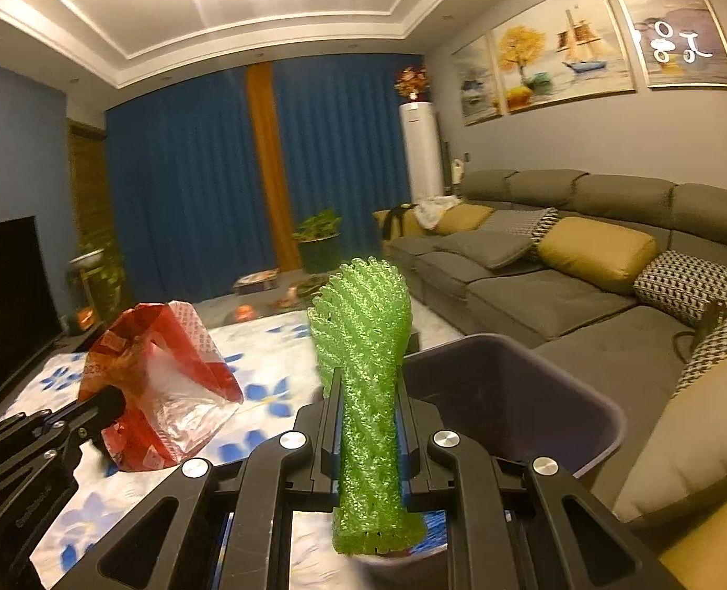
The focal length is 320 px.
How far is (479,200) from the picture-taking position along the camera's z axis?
2503mm

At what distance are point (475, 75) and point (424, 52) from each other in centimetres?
102.9

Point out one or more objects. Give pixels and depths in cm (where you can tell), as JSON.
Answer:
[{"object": "dark purple bin", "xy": [515, 392], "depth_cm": 31.9}, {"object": "green foam net sleeve", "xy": [369, 356]}]

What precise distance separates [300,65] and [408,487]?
3658mm

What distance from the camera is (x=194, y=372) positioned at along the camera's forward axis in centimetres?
16.0

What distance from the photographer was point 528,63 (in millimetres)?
1631

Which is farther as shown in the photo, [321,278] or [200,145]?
[200,145]

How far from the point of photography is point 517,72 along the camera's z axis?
1.770 m

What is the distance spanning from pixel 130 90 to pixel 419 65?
3.135 metres

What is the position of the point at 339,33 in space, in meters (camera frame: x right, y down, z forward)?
(-0.230, -2.507, 2.338)

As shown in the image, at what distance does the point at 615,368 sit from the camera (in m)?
0.638

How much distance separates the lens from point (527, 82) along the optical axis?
172.4 cm

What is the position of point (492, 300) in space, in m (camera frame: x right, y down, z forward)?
(0.550, 0.022, 1.310)

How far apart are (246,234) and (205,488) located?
3.328 metres

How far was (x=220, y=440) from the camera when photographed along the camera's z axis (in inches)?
12.56

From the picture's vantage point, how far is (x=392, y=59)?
113.43 inches

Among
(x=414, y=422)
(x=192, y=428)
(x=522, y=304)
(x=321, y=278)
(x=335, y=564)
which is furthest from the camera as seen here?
(x=522, y=304)

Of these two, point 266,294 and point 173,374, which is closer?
point 173,374
